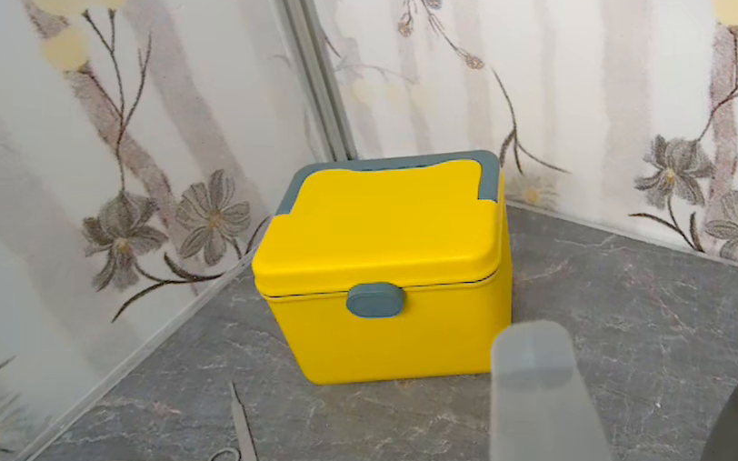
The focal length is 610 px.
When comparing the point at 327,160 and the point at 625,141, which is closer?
the point at 625,141

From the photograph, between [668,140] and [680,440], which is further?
[668,140]

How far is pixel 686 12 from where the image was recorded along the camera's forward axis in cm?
52.9

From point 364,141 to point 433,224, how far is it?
1.319 feet

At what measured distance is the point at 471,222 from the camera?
548 mm

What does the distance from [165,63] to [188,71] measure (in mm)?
28

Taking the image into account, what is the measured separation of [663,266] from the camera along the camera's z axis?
25.28 inches

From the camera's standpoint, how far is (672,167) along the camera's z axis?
62.6 centimetres

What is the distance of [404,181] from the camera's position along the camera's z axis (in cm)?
61.4

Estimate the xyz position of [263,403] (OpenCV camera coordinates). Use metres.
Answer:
(-0.093, 0.155, 0.672)

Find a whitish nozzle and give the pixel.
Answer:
(543, 408)

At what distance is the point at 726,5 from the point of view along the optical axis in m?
0.50

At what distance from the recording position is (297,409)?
65.4cm

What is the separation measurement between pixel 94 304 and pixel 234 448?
0.24 m

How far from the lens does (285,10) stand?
0.83 meters

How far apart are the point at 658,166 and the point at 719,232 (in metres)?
0.10

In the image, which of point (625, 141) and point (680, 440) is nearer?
point (680, 440)

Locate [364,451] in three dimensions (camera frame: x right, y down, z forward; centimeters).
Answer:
(0.3, 18.5, 59.6)

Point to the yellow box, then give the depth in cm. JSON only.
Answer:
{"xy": [393, 305], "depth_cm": 55.2}
